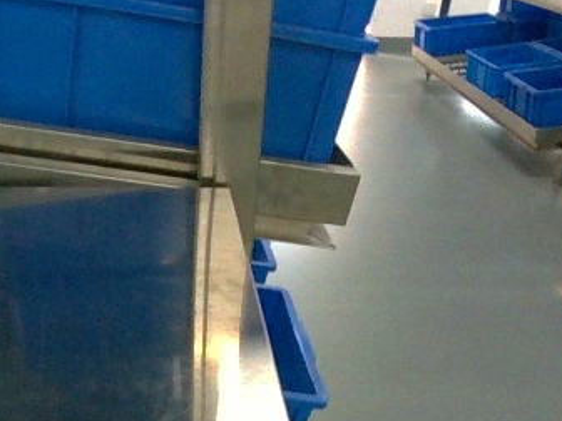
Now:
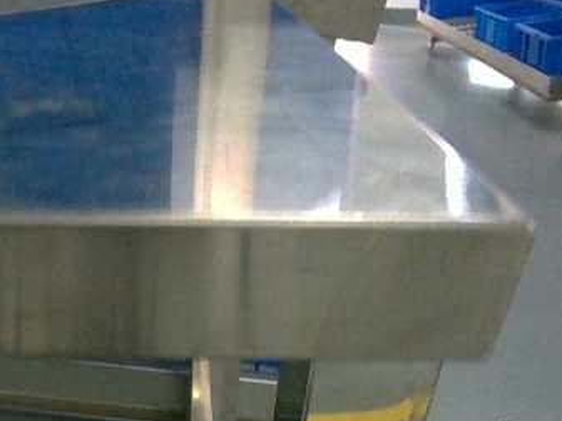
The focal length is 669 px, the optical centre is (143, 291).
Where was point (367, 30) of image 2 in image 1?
[340, 214]
